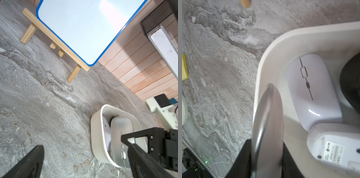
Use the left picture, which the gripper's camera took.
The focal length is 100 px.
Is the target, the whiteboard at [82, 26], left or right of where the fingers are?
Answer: left
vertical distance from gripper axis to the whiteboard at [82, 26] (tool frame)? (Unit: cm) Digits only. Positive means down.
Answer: -11.3
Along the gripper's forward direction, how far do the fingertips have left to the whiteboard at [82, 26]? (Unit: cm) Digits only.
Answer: 26.2
